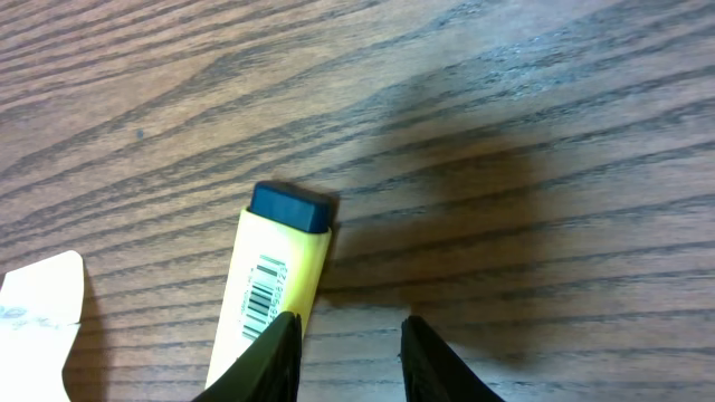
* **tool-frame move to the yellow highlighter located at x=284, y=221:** left 19 mm, up 24 mm and forward 16 mm
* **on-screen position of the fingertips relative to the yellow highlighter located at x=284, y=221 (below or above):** below
